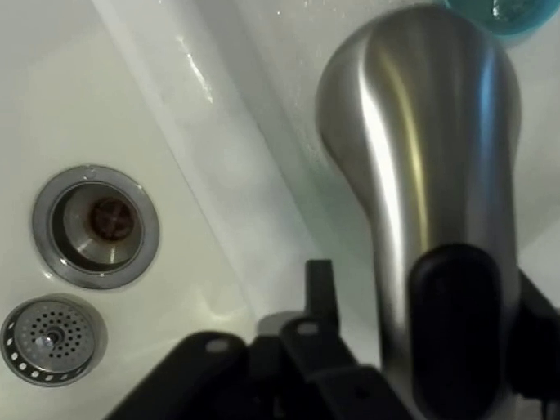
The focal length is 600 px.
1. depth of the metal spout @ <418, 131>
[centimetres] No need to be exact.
approximately 15 cm
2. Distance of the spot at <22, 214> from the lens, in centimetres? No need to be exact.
approximately 54 cm
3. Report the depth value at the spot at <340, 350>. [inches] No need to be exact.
approximately 5 in
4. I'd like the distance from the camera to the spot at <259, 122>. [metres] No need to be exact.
approximately 0.37 m
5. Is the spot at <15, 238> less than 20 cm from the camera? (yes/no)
no
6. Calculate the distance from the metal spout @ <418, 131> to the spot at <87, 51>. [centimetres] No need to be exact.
approximately 43 cm
